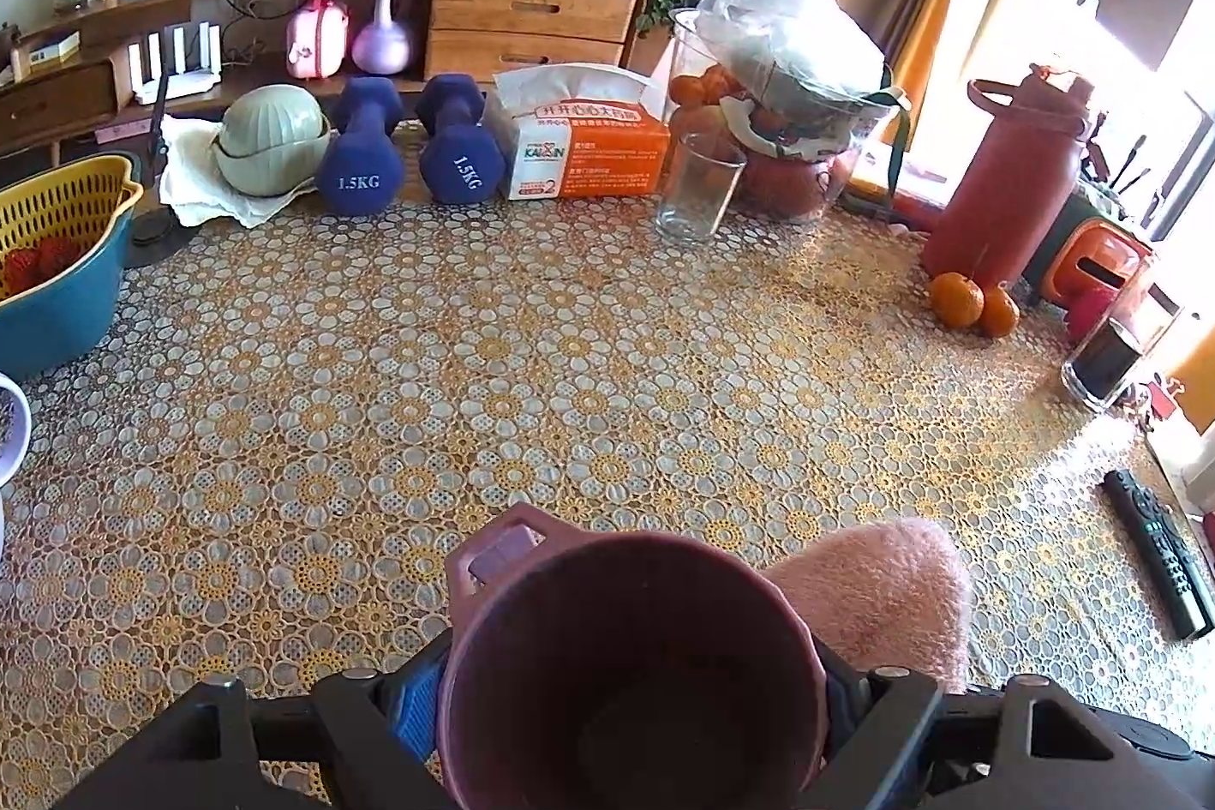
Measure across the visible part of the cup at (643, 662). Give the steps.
Actual size ≈ 7.0 cm
Opposite edges: (444, 673), (816, 653)
Apparent size = √((816 − 444)² + (673 − 653)²) = 373 px
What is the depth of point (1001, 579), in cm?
35.2
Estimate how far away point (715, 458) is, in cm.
35.3
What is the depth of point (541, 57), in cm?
134.1
